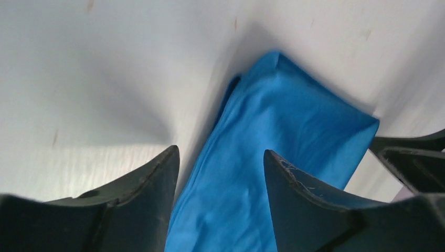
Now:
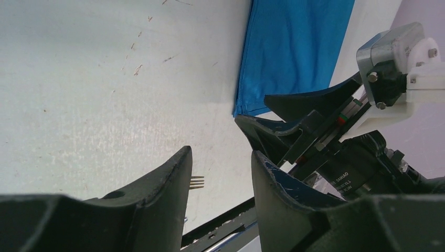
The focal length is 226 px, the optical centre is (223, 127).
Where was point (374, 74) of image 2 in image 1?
moved
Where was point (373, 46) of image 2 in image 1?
moved
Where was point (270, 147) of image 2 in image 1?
out of view
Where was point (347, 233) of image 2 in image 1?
on the gripper
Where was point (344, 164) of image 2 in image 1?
out of view
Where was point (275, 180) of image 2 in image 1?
on the gripper
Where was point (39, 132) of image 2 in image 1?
out of view
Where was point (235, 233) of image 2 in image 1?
out of view
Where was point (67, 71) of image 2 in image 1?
out of view
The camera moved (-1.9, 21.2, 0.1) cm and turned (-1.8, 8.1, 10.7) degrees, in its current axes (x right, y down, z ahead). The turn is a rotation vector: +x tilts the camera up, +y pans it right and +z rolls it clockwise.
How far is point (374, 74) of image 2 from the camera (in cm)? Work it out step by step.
Match in image 1: it moved, so can't triangulate
Depth ~ 13.3 cm
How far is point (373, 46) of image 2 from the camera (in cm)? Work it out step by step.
Match in image 1: it moved, so can't triangulate
Depth ~ 13.4 cm
